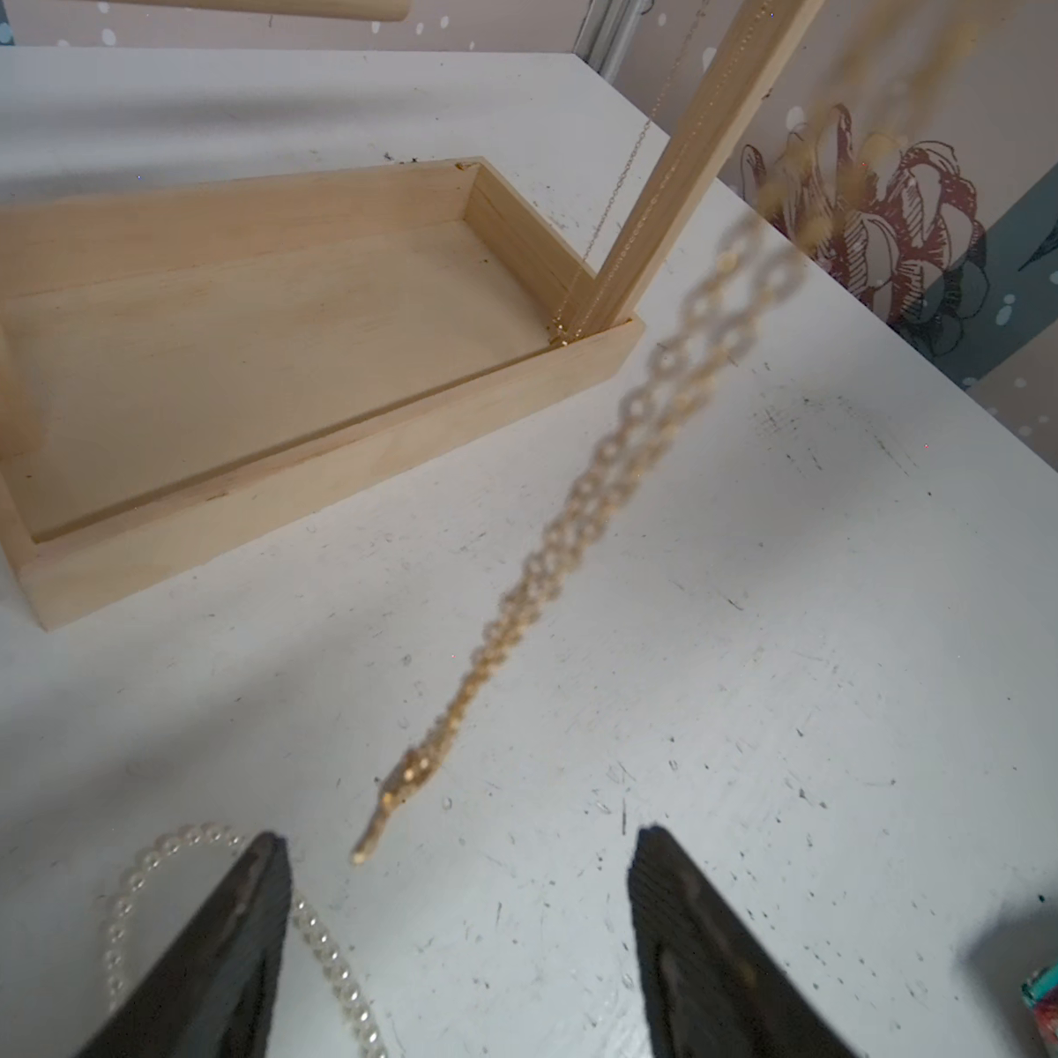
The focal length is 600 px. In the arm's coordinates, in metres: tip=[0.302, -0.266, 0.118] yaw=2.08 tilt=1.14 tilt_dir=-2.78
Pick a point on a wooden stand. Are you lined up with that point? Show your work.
Wooden stand: at (315, 478)
Where the gripper would land, going straight down: (351, 921)
Error right in the picture ~ -0.032 m
Error up in the picture ~ 0.131 m
Picture right, in the arm's axes = (cos(yaw), sin(yaw)) = (cos(2.08), sin(2.08)) = (-0.487, 0.873)
Picture up, in the arm's axes = (-sin(yaw), cos(yaw)) = (-0.873, -0.487)
Move = error right * picture right + error up * picture up = -0.032 * (-0.487, 0.873) + 0.131 * (-0.873, -0.487) = (-0.099, -0.092) m
New position = tip + move = (0.302, -0.266) + (-0.099, -0.092) = (0.203, -0.358) m
Length of the move = sqrt((-0.099)**2 + (-0.092)**2) = 0.135 m
Lined up (within 0.02 m)? 0.135 >= 0.02, so no
